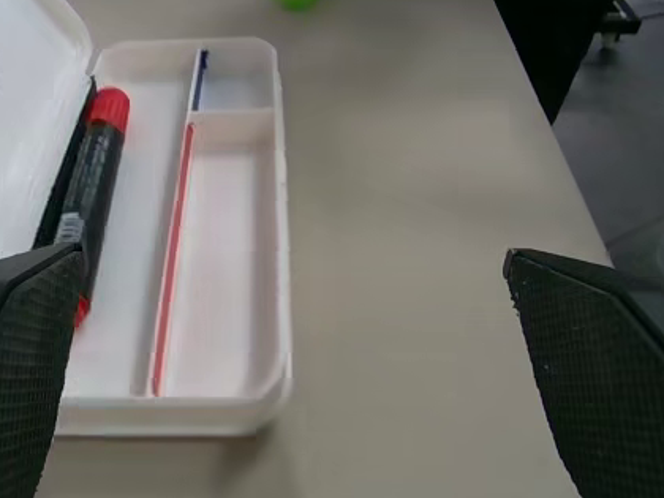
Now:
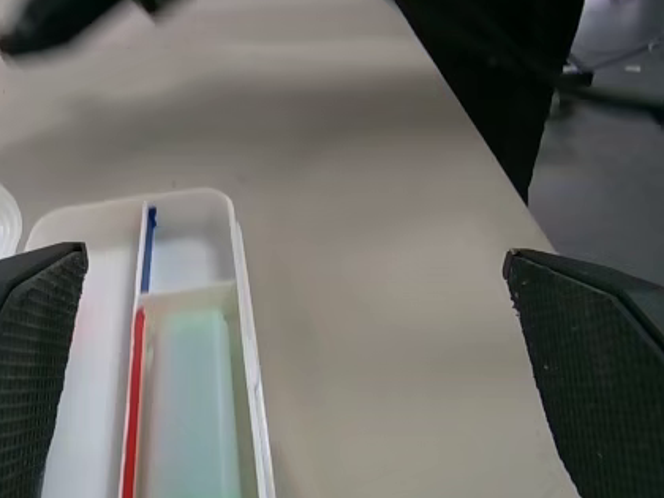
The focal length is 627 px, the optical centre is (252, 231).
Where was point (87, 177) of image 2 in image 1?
[146, 25]
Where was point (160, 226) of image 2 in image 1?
[210, 68]
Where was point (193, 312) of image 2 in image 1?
[235, 137]
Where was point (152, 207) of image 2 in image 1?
[205, 50]
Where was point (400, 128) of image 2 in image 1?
[436, 16]
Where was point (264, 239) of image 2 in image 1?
[301, 91]
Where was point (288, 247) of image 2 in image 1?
[321, 100]
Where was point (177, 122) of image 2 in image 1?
out of view
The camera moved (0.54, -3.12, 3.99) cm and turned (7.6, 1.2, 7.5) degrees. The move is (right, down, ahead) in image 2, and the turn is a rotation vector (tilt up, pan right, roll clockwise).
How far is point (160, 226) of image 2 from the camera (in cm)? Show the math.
Same point in image 1: (210, 68)
Lens distortion: small
Corrected for the turn = (210, 68) rotated by (-7.6, -1.2, -7.5) degrees = (183, 161)
Shift in y = 161 - 226 = -65 px
Pixels from centre = 161 - 231 = -70 px
Depth = (focal length * move down - pixels from centre * move ahead) / shift = (627 * (-3.12) - (-70) * 3.99) / (-65) = (-1956.24 - (-279.3)) / (-65) = -1676.94 / (-65) = 25.8 cm
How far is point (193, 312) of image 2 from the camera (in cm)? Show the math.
Same point in image 1: (235, 137)
Lens distortion: small
Corrected for the turn = (235, 137) rotated by (-7.6, -1.2, -7.5) degrees = (216, 224)
Shift in y = 224 - 312 = -88 px
Pixels from centre = 224 - 231 = -7 px
Depth = (focal length * move down - pixels from centre * move ahead) / shift = (627 * (-3.12) - (-7) * 3.99) / (-88) = (-1956.24 - (-27.93)) / (-88) = -1928.31 / (-88) = 21.9 cm
